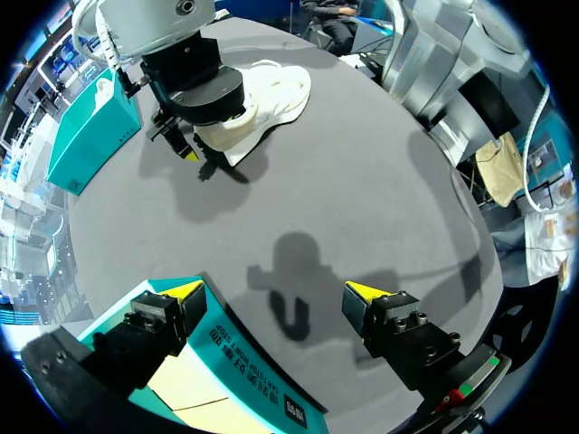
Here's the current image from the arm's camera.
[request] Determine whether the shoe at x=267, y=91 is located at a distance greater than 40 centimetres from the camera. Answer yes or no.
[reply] no
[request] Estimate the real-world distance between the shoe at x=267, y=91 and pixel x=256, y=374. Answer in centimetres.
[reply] 42.4 centimetres
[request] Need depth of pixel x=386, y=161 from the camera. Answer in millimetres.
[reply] 338 millimetres
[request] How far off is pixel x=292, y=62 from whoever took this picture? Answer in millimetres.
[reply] 414 millimetres
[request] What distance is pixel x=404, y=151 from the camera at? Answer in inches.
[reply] 13.6 inches
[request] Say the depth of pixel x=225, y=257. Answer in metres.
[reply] 0.290 metres
